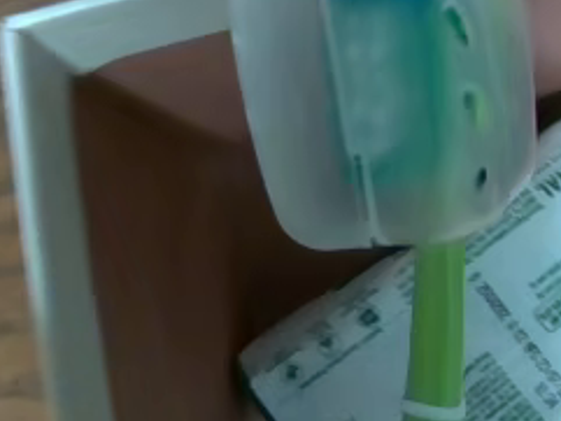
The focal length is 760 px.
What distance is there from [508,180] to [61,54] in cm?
5.7

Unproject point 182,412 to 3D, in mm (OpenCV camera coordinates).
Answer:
(-14, 31, 116)

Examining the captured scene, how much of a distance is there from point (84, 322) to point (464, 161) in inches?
1.93

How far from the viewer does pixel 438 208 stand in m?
0.086

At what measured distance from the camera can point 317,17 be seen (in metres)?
0.083

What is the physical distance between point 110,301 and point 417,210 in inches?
1.65

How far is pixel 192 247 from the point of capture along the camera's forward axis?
0.138 m

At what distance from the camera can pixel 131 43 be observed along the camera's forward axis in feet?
0.326

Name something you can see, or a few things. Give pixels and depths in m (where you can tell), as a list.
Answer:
- green toothbrush (424, 352): 0.093 m
- clear cap (378, 38)

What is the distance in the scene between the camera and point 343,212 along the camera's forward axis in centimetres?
8.8

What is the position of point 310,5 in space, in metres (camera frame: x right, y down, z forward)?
(0.004, -0.022, 0.084)

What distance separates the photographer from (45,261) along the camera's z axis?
0.091 meters

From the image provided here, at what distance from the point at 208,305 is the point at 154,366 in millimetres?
30

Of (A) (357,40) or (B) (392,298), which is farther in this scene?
(B) (392,298)

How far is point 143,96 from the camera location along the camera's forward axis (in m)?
0.116

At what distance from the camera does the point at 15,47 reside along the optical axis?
0.093 metres

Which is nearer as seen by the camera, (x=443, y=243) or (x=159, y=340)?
(x=443, y=243)

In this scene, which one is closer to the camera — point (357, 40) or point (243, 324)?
point (357, 40)
